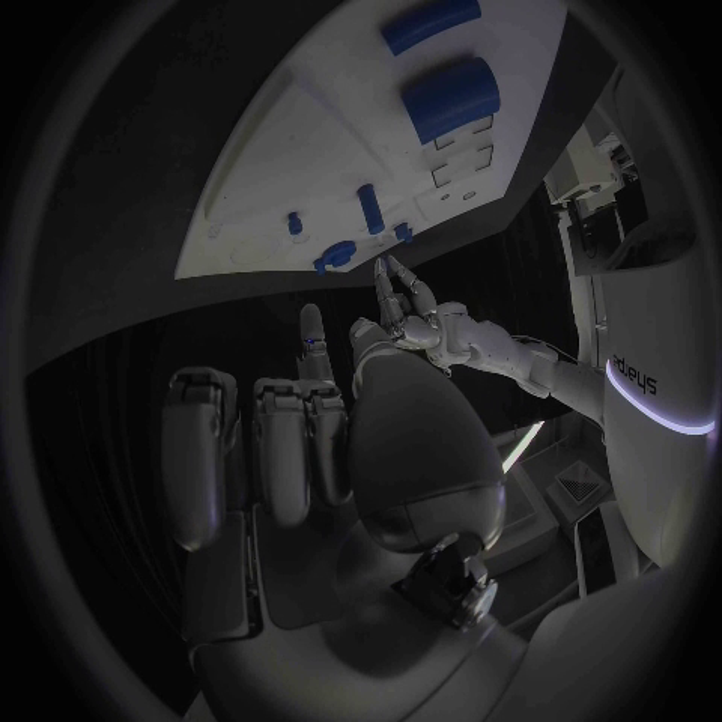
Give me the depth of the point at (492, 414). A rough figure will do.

133 centimeters.

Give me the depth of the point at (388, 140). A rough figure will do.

13 centimeters.

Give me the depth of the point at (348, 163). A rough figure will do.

13 centimeters.

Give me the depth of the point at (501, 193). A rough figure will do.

27 centimeters.

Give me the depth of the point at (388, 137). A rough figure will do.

13 centimeters.

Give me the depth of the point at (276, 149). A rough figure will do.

9 centimeters.

